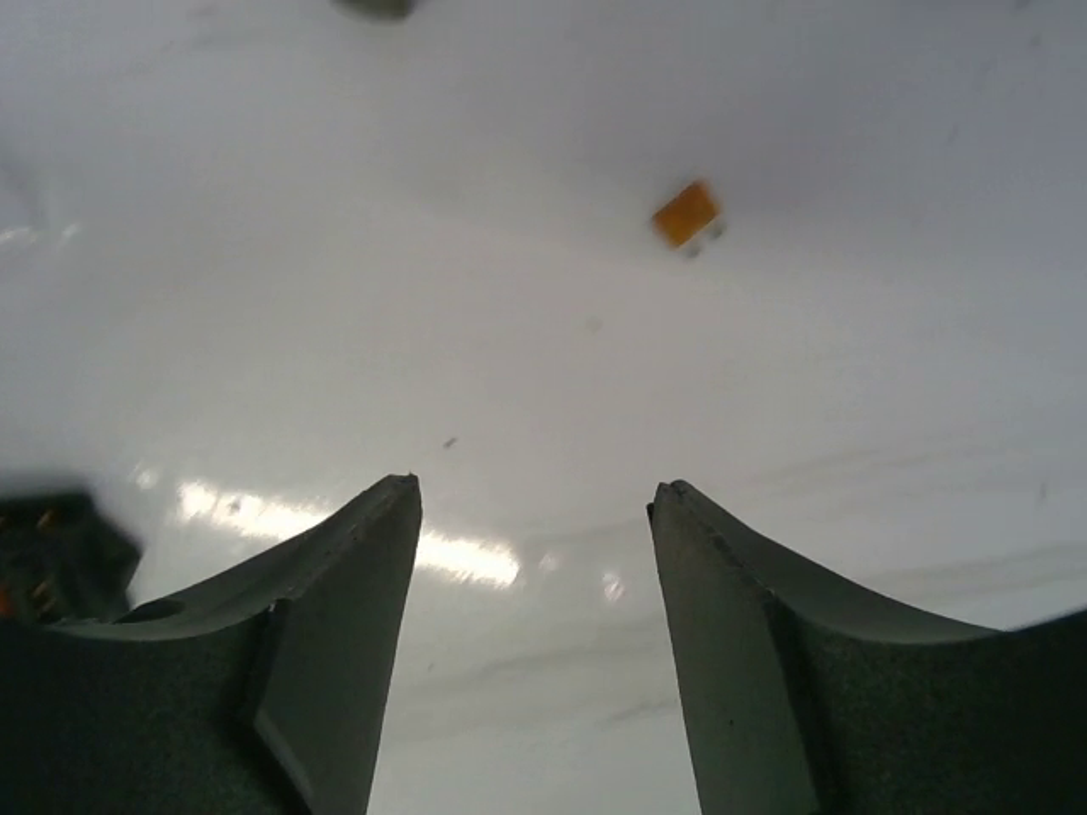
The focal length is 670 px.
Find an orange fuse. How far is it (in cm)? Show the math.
Position in the image: (688, 219)
Edges: (665, 241), (716, 201)
Apparent size = √((716 − 665)² + (241 − 201)²) = 65 px
Actual size ≈ 1.9 cm
Depth = focal length × actual size ÷ apparent size = 670 × 1.9 ÷ 65 = 19.6 cm
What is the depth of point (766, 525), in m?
0.247
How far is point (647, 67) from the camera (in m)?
0.194
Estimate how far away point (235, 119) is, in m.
0.197
